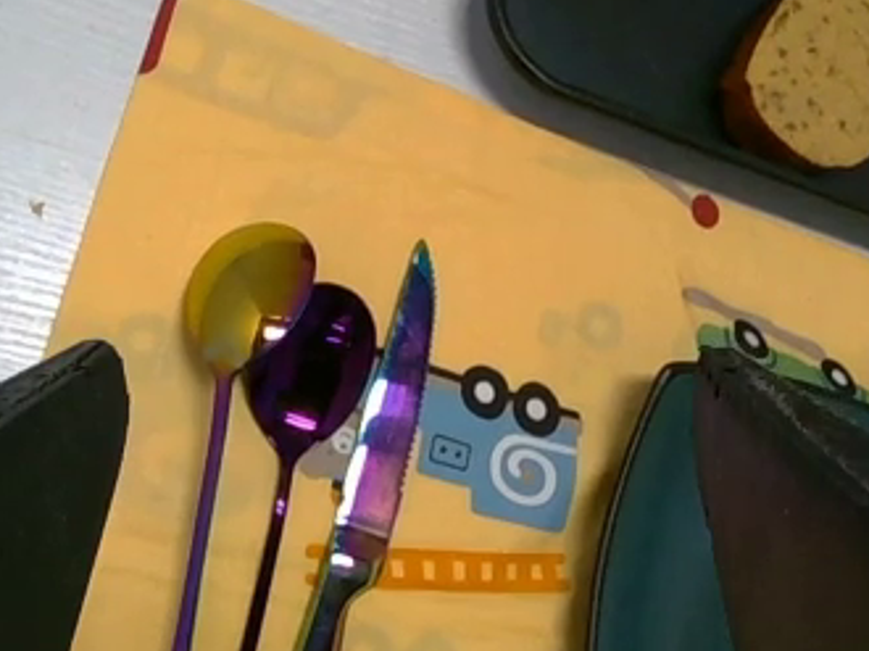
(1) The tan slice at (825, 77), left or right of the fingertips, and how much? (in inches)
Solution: Right 7 inches
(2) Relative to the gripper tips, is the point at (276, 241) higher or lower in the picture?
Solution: Higher
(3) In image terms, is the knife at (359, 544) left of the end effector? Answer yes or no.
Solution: Yes
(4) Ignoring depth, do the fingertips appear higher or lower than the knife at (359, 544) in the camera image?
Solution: Higher
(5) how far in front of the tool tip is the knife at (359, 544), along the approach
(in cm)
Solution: 6 centimeters
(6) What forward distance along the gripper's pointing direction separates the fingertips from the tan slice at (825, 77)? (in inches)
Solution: 10 inches
